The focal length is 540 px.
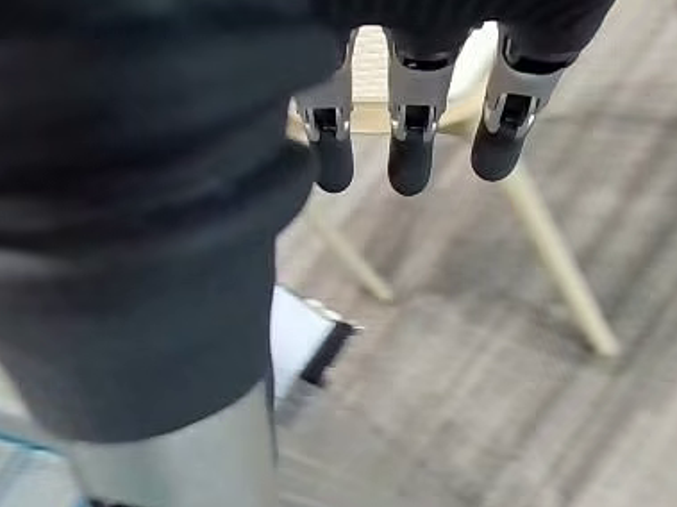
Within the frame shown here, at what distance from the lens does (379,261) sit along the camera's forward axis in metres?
1.013

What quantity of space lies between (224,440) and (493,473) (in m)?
0.684

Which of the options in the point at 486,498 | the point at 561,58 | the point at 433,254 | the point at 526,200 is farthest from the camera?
the point at 433,254

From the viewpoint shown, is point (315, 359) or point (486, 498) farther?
point (315, 359)

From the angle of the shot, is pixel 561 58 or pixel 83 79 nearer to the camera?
pixel 83 79

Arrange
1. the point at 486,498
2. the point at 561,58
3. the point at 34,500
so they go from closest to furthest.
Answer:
the point at 561,58, the point at 34,500, the point at 486,498

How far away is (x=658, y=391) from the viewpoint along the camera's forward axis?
0.584 m

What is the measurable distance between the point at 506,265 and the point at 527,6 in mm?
792

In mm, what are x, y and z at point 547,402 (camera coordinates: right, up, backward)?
(268, -193, -664)

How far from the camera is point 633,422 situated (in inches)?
23.02

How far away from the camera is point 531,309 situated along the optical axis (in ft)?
2.459

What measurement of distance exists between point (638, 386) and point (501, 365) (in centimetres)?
18.5

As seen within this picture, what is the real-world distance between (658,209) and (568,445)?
0.345 m

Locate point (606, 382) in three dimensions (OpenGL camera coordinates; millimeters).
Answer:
(329, -160, -627)

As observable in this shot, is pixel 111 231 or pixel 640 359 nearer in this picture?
pixel 111 231

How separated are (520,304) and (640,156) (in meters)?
0.287

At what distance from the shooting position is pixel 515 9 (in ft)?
0.220

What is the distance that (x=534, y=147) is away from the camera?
903mm

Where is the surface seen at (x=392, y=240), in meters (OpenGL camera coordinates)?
(0.103, 0.025, -1.021)

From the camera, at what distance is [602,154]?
31.72 inches

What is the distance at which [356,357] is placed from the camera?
0.926m

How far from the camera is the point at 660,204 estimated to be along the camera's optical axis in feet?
2.297

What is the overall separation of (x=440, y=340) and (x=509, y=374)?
13.8 cm
